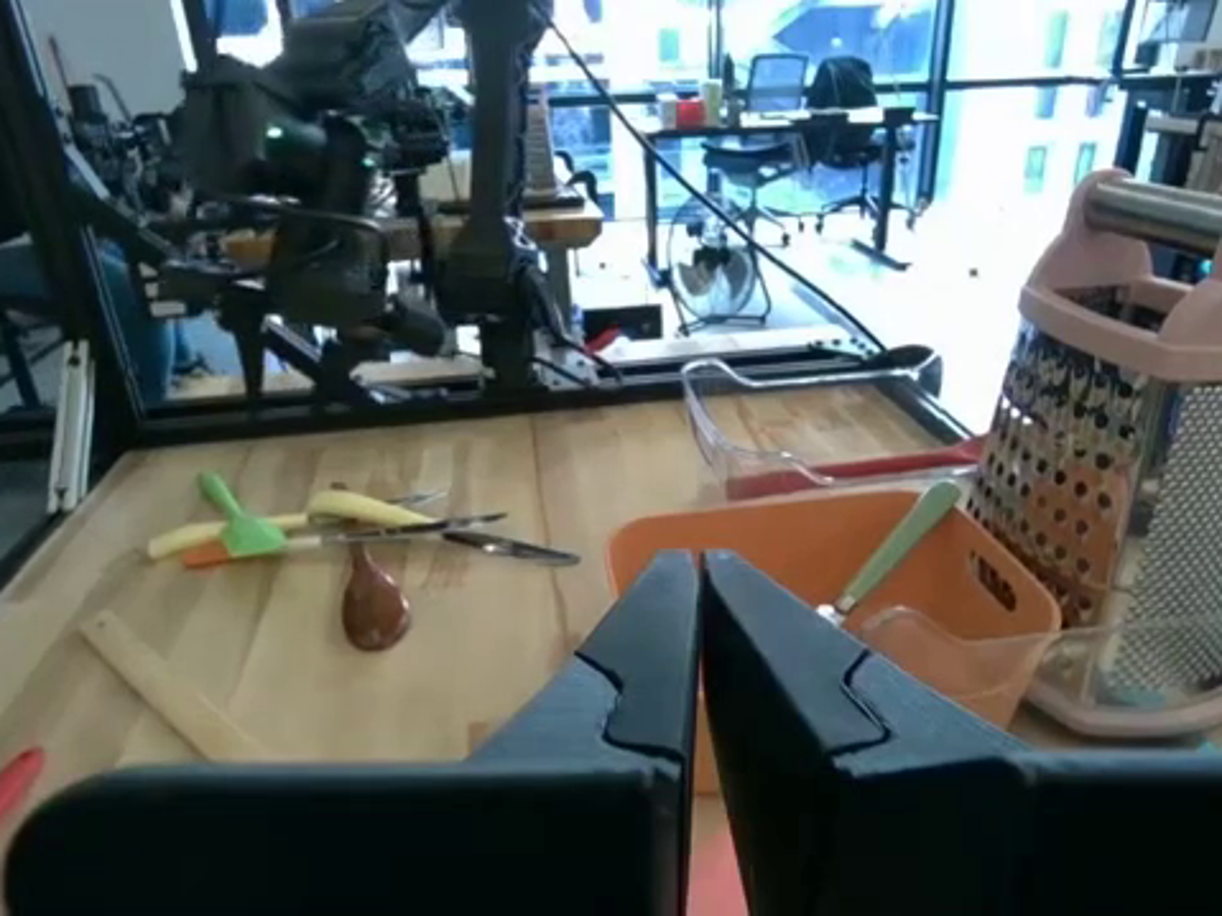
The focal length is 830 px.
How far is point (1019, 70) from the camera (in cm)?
392.4
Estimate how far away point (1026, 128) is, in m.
4.013
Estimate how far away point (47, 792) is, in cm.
39.8
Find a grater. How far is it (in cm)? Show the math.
Position in the image: (1126, 480)
Edges: (1088, 733), (1182, 190)
Size in pixels = sqrt((1182 - 1088)^2 + (733 - 190)^2) = 551 px
Physical size: about 25.4 cm
Depth = focal length * physical size / size in pixels = 830 * 25.4 / 551 = 38.3 cm
